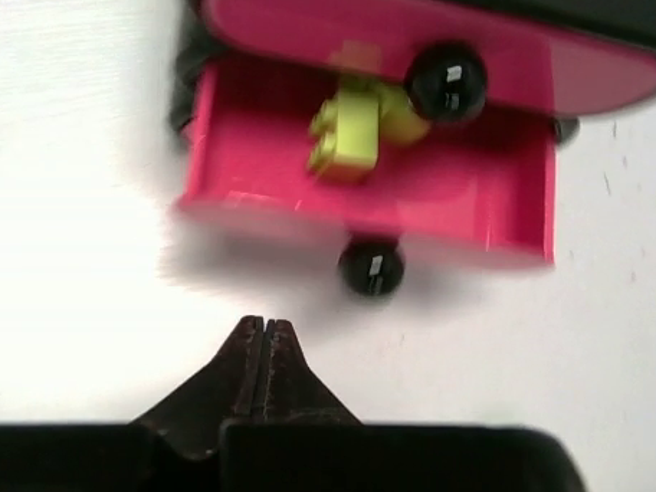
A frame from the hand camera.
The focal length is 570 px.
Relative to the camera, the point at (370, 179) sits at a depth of 287 mm.
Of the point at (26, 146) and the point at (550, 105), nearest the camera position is the point at (550, 105).
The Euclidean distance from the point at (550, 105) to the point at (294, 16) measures 124 mm.
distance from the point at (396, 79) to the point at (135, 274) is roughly 175 mm
